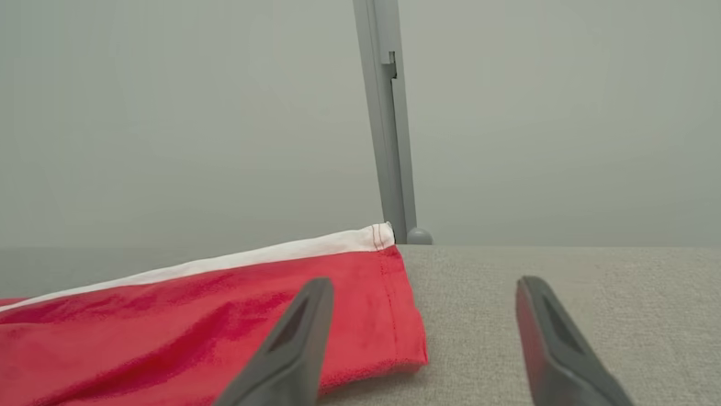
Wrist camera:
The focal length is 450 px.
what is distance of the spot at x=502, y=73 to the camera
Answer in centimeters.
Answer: Its depth is about 60.2 cm.
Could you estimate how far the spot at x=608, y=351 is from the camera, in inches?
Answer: The camera is 9.4 in from the spot at x=608, y=351.
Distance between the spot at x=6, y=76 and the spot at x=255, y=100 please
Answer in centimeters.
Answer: It comes to 45.7 cm.
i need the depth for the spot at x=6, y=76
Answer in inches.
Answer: Somewhere near 33.6 in.
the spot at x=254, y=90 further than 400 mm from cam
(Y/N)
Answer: Y
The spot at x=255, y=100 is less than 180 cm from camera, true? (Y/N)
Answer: Y
